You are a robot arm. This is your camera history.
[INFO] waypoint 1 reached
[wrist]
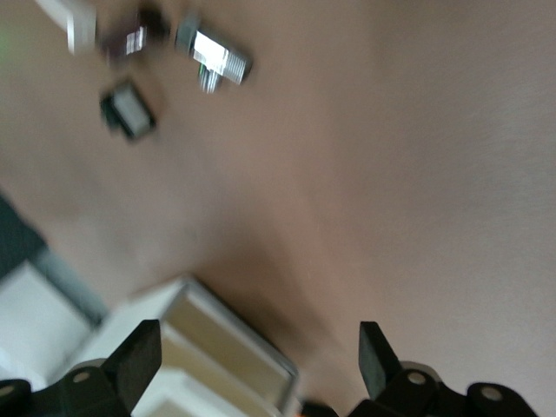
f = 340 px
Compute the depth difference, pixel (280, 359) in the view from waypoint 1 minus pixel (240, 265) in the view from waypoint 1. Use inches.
~5.3 inches
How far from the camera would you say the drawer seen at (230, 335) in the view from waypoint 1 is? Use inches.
~22.3 inches
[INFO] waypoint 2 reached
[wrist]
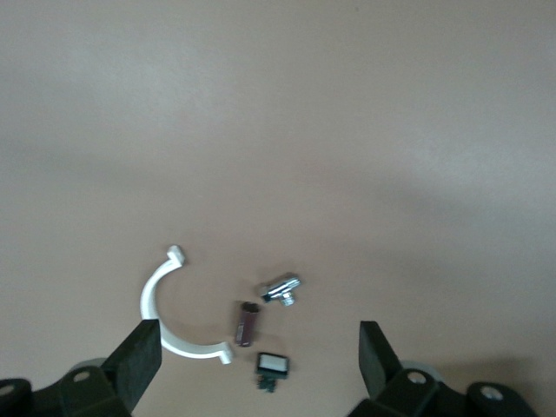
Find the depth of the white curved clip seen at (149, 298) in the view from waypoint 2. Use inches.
~19.8 inches
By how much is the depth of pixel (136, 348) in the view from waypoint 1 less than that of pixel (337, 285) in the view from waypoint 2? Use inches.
15.2 inches
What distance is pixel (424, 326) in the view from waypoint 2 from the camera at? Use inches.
~20.7 inches
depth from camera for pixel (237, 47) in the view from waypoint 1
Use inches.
~10.2 inches
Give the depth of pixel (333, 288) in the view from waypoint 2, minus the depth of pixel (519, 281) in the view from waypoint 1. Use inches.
8.8 inches
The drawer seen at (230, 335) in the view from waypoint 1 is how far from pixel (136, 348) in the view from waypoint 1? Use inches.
~18.5 inches
